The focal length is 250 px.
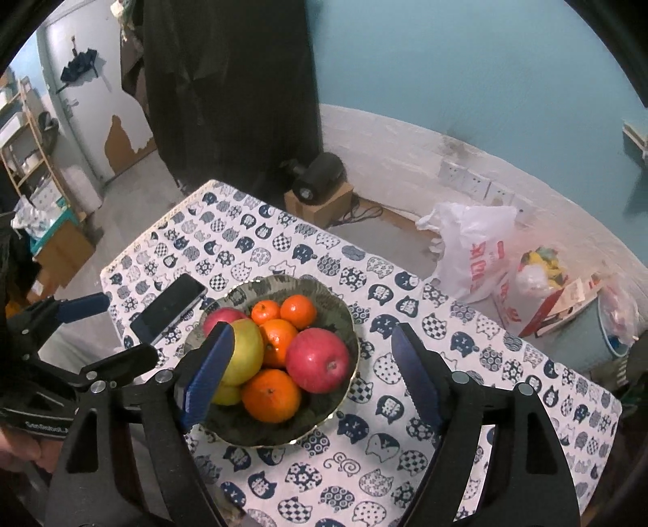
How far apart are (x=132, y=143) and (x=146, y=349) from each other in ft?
8.792

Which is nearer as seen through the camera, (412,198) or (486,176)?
(486,176)

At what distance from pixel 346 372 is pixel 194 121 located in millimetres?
711

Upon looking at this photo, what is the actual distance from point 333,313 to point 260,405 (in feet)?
0.558

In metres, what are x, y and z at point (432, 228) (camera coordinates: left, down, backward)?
(-0.370, -0.105, -0.709)

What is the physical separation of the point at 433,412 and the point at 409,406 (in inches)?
10.02

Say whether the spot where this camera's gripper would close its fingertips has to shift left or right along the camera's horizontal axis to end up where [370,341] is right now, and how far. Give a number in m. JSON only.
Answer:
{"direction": "right", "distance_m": 0.076}

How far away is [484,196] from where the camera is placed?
641 millimetres

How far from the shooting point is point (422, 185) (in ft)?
2.594

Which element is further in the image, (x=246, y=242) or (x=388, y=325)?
(x=246, y=242)

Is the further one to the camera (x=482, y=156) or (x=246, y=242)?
(x=482, y=156)

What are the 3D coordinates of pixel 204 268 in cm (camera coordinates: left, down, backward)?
(21.7, 1.1, -46.5)

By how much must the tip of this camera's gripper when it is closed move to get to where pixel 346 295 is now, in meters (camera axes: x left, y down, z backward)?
(-0.051, 0.015, -0.253)

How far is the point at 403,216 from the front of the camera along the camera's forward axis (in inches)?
37.68

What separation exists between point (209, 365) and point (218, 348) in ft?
0.038

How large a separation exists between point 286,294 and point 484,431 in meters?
0.377

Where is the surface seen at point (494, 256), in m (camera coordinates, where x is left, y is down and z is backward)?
(-0.541, -0.017, -0.601)

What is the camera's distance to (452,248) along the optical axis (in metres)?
0.653

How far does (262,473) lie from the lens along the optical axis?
0.711 ft

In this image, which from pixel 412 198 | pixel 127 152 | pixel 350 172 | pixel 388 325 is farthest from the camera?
pixel 127 152

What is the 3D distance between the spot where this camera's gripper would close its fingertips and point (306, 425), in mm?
203

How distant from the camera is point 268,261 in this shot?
45.3 cm

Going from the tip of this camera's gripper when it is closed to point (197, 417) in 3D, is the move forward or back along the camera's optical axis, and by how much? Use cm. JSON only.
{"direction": "back", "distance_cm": 5.9}

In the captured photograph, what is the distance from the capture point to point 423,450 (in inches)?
9.03

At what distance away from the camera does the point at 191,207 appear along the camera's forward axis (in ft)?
1.862

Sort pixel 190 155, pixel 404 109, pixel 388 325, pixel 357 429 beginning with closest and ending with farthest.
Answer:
pixel 357 429, pixel 388 325, pixel 404 109, pixel 190 155

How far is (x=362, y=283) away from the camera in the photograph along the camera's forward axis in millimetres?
384
